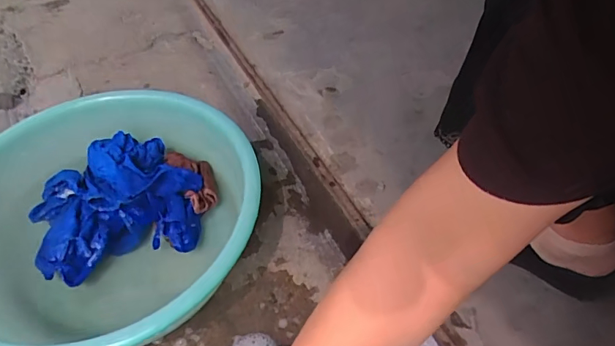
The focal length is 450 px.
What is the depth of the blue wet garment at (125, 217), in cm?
58.0
